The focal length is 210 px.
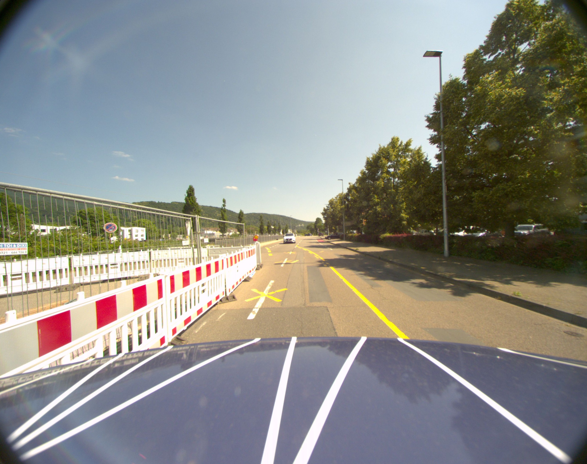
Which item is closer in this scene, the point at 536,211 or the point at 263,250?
the point at 536,211

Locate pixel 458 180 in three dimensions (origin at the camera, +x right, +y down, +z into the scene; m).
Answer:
(7.85, -2.56, 9.86)

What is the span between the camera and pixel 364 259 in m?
12.4

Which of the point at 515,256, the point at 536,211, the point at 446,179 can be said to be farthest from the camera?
the point at 446,179

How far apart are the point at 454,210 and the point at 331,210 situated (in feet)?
132

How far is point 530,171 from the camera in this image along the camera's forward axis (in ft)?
22.6

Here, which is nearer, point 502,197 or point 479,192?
point 502,197

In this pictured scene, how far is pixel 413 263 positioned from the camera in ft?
32.1

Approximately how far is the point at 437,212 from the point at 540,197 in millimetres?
5264

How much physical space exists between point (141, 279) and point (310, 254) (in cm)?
1021

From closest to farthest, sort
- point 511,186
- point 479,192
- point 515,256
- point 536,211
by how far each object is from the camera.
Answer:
point 536,211 → point 515,256 → point 511,186 → point 479,192

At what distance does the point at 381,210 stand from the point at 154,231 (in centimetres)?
2000

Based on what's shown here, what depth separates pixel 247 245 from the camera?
28.4 metres

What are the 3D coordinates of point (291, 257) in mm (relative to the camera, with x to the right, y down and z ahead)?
(-244, 1600, 14505)

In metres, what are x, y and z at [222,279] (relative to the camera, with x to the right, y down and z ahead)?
(-1.68, 1.06, 4.79)

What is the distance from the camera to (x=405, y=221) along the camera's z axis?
19.1 metres

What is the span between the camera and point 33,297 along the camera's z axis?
21.2 ft

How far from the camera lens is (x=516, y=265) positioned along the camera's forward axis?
7301 mm

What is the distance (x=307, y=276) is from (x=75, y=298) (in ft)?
23.8

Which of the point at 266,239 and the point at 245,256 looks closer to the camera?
the point at 245,256

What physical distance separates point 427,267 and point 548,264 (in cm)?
331

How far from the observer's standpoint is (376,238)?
20.0m

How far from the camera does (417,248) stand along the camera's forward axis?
43.8ft
